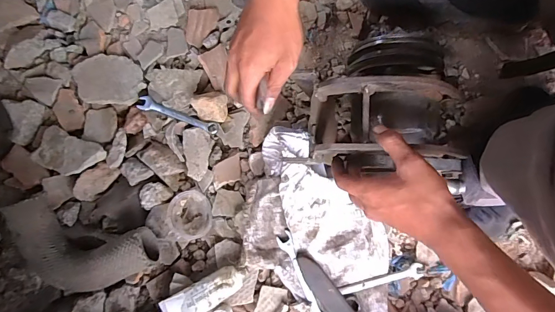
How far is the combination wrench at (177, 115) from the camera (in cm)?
55.9
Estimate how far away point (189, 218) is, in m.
0.521
